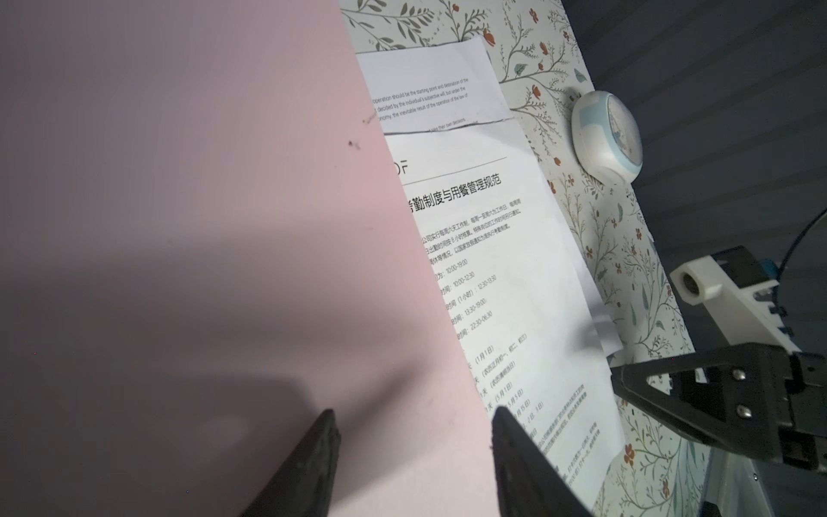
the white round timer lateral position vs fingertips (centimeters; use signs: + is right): 20.5
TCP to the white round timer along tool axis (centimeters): 26.8
